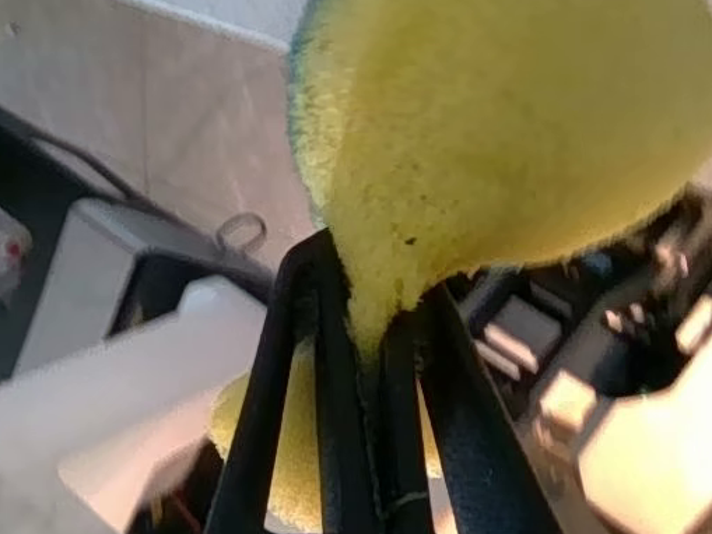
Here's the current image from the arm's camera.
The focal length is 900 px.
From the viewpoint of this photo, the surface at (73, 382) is 34.5 cm away.
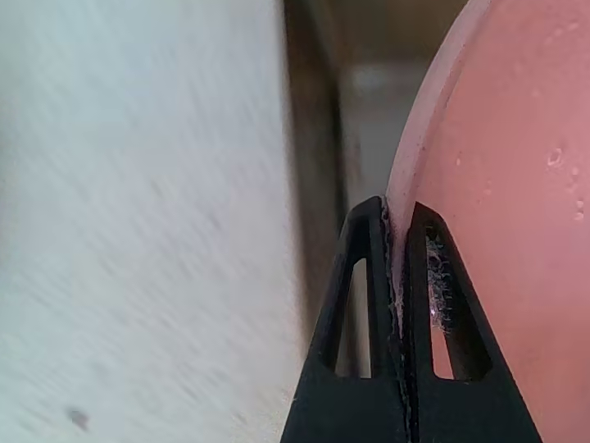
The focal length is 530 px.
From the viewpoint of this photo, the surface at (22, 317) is 27.5 cm away.
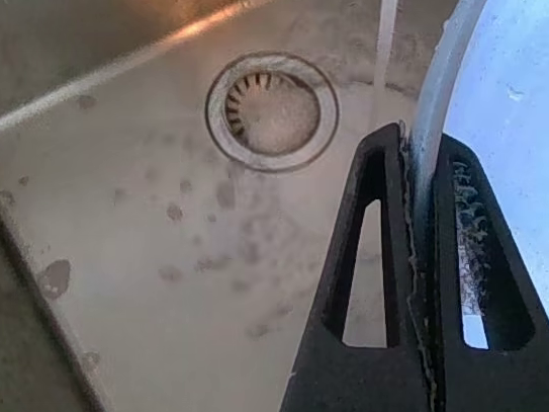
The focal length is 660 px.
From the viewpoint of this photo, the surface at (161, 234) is 52.9 cm away.
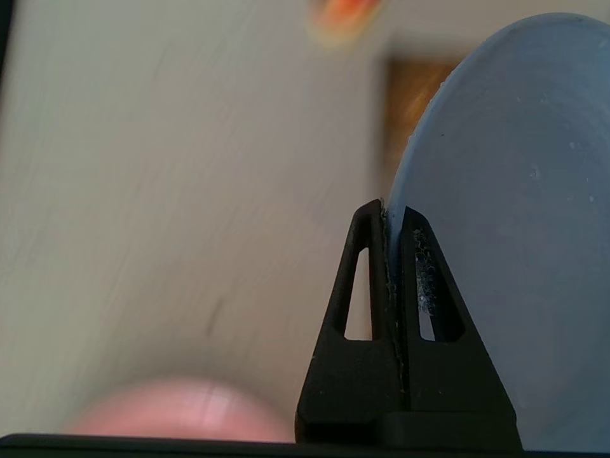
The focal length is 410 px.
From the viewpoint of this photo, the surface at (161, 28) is 34.1 cm away.
